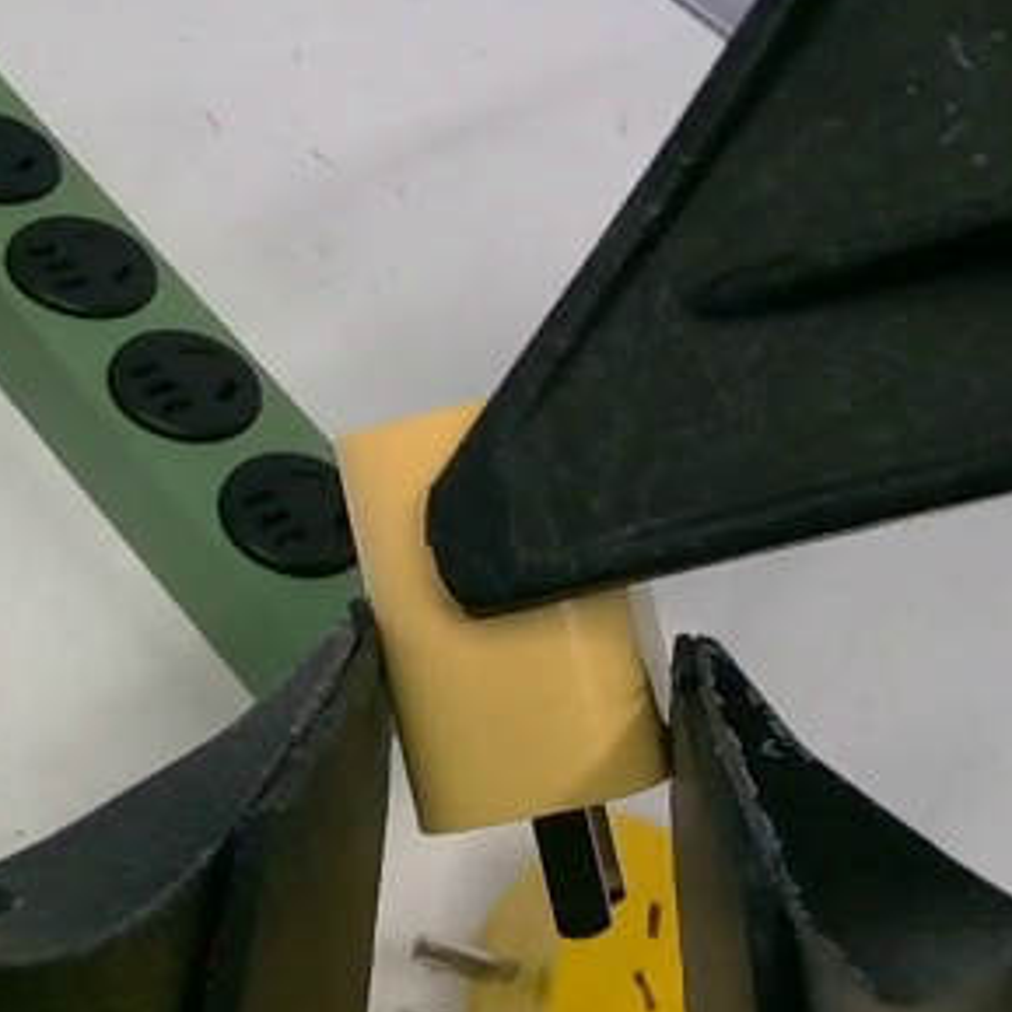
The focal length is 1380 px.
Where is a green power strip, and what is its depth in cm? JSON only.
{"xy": [75, 285], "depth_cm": 33.8}
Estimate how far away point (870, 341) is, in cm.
12.5
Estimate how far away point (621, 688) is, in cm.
13.5
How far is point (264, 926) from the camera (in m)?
0.09
